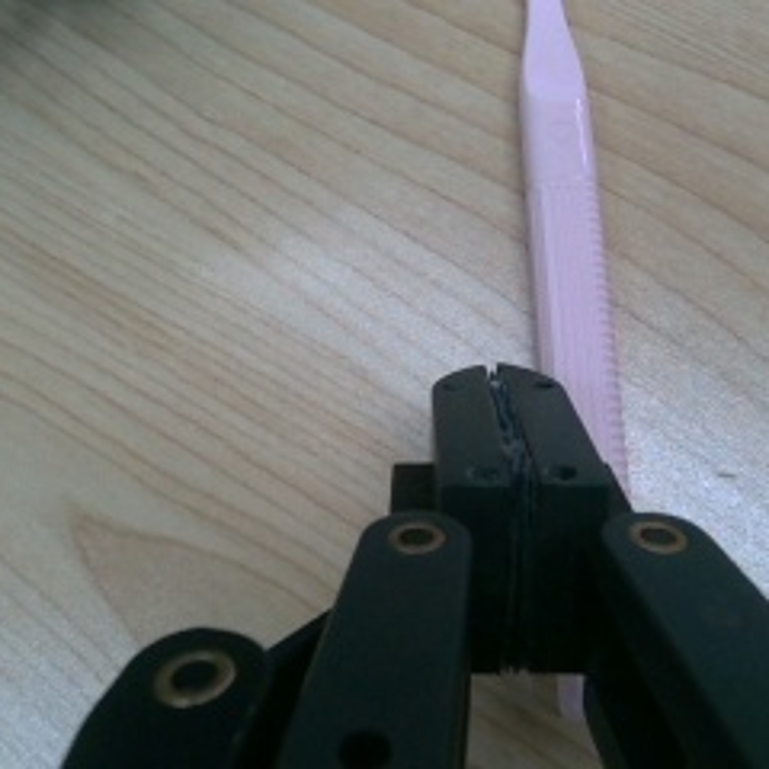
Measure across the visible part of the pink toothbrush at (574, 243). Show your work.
Physical span ≈ 1.2 cm
Edges: (534, 247), (601, 241)
Span in pixels = √((601 − 534)² + (247 − 241)²) = 67 px
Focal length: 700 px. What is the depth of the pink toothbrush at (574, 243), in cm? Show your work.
Distance = focal length × physical span ÷ span in pixels = 700 × 1.2 ÷ 67 = 12.5 cm
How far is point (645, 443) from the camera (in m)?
0.113
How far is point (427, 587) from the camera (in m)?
0.063
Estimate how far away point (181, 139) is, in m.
0.144
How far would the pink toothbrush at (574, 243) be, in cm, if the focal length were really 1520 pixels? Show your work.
Distance = focal length × physical span ÷ span in pixels = 1520 × 1.2 ÷ 67 = 27.2 cm
